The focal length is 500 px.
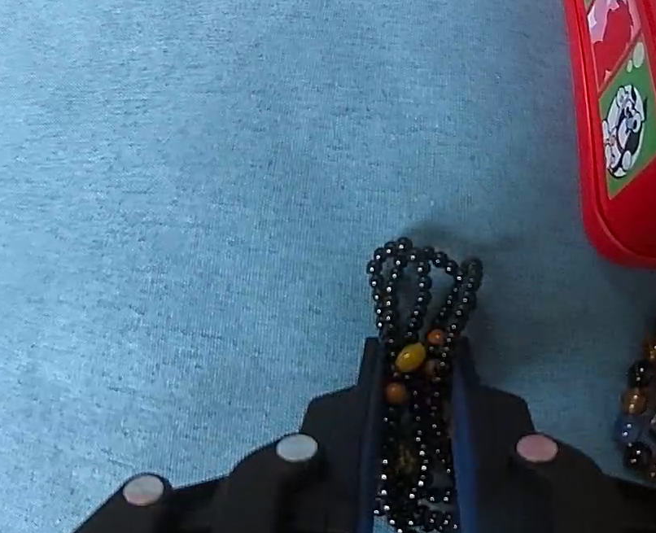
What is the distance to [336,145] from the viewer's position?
0.140m

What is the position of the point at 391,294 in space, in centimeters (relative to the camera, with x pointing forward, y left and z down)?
(12.4, -1.6, 0.7)

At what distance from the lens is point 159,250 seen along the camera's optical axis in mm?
136

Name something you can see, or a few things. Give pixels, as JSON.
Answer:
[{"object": "black bead necklace", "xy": [421, 295]}]

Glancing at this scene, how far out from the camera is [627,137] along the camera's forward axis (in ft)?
0.325

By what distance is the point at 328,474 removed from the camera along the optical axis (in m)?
0.074

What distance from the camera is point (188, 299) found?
132 millimetres

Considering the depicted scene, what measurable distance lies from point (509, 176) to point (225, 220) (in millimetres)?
81

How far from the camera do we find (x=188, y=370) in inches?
4.99

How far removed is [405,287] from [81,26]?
0.161 meters

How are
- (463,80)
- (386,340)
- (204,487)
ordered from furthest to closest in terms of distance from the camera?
1. (463,80)
2. (386,340)
3. (204,487)

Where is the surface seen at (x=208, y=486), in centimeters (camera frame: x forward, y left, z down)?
(7.7, 2.1, 3.7)

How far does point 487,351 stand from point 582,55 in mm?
95

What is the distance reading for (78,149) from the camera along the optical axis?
5.87 inches

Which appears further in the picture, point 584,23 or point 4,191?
point 4,191

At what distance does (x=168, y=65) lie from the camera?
15.4 cm

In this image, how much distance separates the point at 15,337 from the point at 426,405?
0.405 feet

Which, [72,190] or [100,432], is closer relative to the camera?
[100,432]
